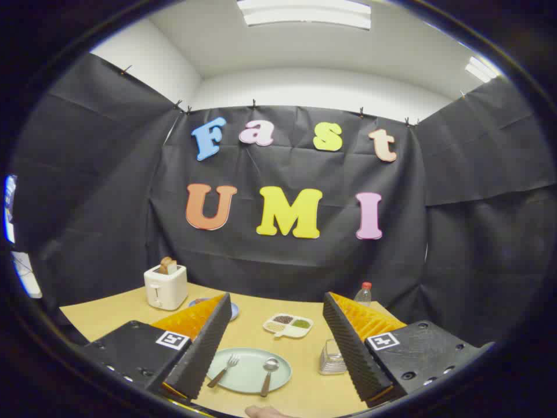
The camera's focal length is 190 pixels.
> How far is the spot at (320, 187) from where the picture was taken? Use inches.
The spot at (320, 187) sits about 40.8 in away.
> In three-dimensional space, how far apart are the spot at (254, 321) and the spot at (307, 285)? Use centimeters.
Around 43.8 cm, point to point.
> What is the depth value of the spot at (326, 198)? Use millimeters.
Roughly 1021 mm from the viewpoint.
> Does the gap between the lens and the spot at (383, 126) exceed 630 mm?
yep
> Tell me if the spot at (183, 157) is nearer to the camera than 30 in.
nope
